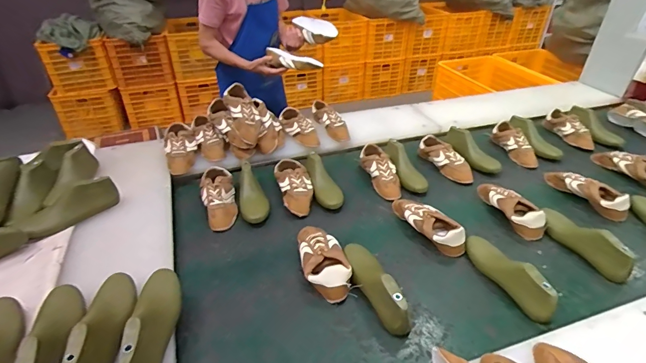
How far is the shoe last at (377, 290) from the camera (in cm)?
85.5
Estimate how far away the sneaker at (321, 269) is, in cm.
92.4
